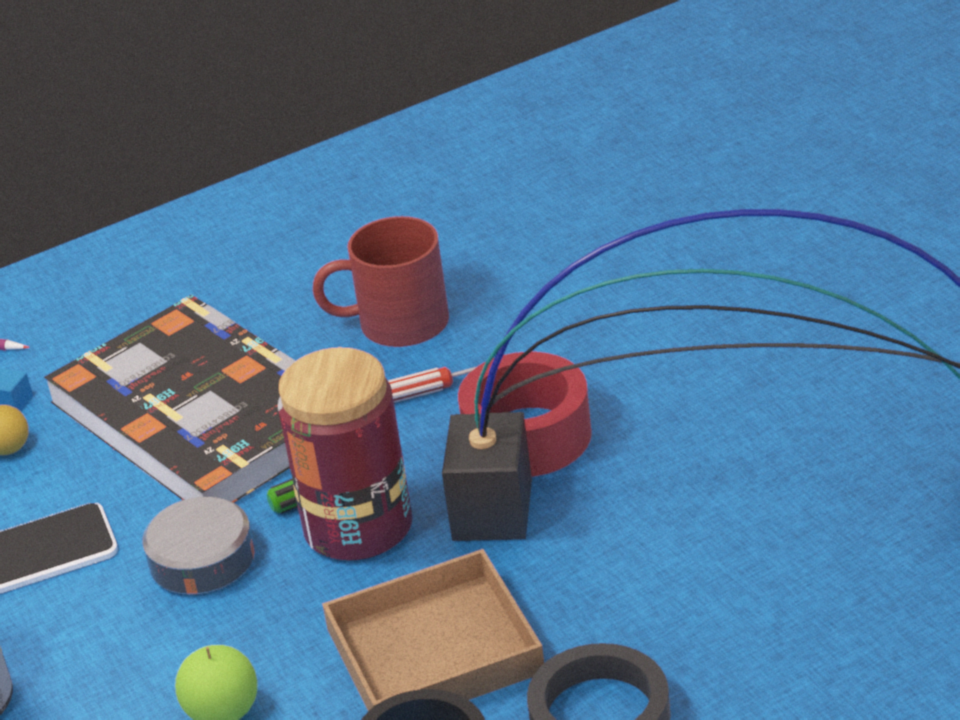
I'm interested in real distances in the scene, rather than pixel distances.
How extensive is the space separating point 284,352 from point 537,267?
24.8 centimetres

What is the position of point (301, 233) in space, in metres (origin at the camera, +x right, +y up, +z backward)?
(-0.170, 0.121, -2.220)

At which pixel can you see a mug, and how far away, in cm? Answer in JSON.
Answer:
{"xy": [392, 282], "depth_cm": 201.4}

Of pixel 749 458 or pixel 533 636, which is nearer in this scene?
pixel 533 636

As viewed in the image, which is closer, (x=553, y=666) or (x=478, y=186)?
(x=553, y=666)

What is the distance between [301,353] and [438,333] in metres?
0.123

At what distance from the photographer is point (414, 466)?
6.299ft

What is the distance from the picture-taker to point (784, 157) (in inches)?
88.04

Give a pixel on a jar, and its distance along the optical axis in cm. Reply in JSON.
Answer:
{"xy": [344, 453], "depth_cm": 176.2}

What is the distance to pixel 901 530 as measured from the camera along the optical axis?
179.4 cm

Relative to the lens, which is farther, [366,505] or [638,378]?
[638,378]

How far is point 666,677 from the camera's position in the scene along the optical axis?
66.70 inches

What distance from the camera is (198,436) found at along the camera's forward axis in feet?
6.353

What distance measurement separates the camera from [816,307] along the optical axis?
6.683 ft

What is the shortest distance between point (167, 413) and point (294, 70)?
203.7cm

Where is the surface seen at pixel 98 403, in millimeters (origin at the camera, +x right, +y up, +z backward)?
(-326, -37, -1988)

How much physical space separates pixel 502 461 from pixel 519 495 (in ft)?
0.100

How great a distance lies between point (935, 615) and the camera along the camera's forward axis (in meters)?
1.716

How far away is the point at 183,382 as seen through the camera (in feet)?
6.560
